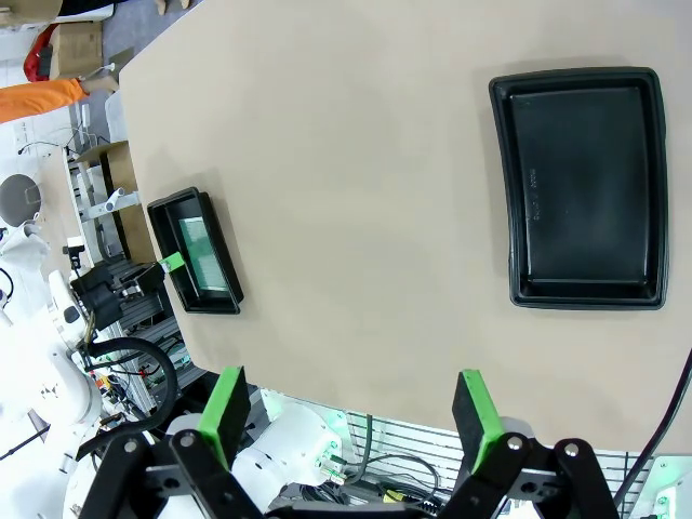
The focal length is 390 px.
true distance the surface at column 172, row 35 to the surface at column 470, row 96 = 44 centimetres.
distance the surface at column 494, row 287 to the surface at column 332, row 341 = 22 centimetres.
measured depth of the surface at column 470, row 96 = 30 centimetres.
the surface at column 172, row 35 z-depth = 46 centimetres.
